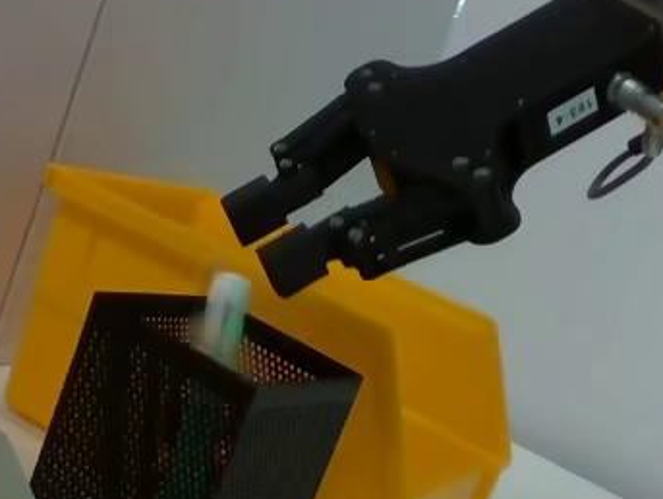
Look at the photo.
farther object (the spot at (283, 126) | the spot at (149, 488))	The spot at (283, 126)
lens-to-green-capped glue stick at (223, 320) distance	42.4 cm
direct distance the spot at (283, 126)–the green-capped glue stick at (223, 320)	36.1 cm
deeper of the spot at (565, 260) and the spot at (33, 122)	The spot at (565, 260)
